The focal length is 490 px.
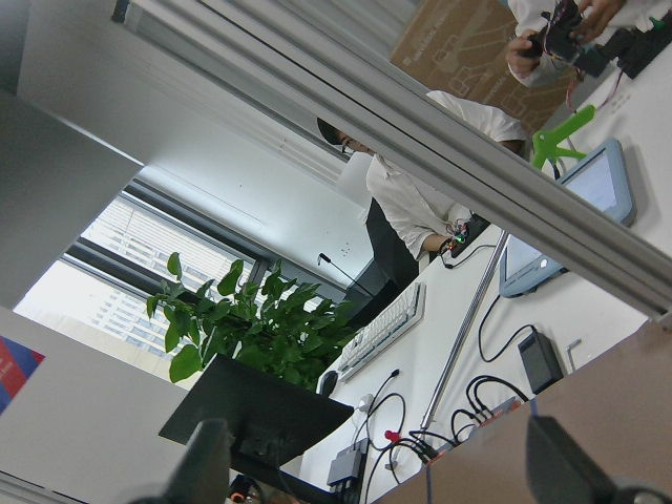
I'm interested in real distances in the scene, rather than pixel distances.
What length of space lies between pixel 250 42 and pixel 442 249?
100.6 centimetres

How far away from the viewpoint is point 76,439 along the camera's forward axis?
2259 millimetres

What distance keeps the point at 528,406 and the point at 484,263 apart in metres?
0.504

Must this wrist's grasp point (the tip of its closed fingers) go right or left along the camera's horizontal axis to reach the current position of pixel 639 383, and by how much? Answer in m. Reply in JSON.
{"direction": "right", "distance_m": 0.320}

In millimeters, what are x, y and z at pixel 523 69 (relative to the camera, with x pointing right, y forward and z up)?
(488, 1287, 481)

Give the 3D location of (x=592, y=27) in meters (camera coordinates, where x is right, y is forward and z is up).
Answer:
(0.527, 1.006, 0.464)

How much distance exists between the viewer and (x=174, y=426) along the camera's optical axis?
1196 millimetres

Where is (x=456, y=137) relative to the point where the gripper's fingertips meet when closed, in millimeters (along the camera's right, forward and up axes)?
(92, 268, 158)

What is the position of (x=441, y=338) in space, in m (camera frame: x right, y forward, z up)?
(0.240, 1.135, -0.201)

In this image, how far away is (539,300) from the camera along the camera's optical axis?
884 mm

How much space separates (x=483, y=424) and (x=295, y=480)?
550 mm

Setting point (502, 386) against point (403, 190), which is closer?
point (502, 386)

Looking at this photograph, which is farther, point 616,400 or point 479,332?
point 479,332

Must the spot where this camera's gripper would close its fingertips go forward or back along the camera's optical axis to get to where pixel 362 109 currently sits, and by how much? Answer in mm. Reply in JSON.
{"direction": "forward", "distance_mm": 268}

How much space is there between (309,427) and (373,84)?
87.1cm

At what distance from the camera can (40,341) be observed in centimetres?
249.8

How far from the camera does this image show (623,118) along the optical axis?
92.9 cm

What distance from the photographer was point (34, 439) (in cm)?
217.8

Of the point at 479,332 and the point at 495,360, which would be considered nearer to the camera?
the point at 495,360

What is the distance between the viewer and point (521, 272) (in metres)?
0.924

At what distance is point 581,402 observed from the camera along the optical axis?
594 mm

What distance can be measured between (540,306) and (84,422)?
2262mm

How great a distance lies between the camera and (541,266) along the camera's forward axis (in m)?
0.874

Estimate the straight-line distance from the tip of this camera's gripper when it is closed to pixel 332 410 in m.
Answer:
0.919

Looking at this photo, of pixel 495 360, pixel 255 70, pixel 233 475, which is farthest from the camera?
pixel 233 475

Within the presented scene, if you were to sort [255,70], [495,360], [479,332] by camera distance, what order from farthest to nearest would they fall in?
1. [479,332]
2. [495,360]
3. [255,70]

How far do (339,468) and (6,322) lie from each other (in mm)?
2122
